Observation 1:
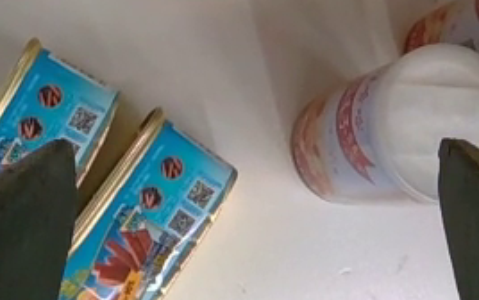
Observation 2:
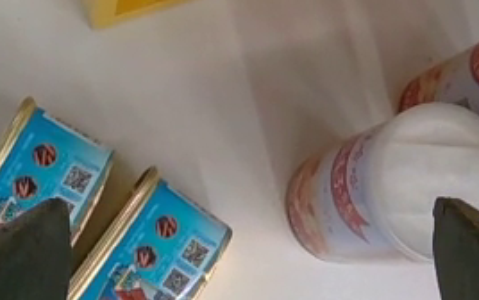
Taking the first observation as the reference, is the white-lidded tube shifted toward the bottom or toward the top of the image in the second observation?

toward the bottom

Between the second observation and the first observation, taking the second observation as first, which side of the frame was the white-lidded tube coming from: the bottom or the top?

the bottom

